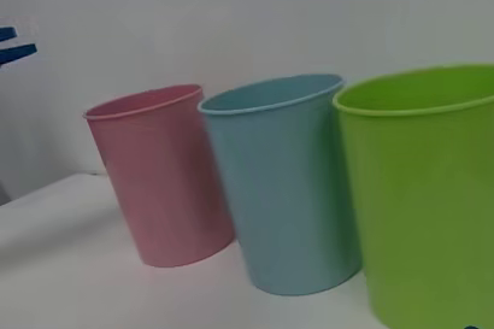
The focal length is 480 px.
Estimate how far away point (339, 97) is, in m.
0.429
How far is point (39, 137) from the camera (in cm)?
115.6
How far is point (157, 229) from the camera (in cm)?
63.0
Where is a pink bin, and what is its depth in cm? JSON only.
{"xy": [162, 164], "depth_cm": 58.6}
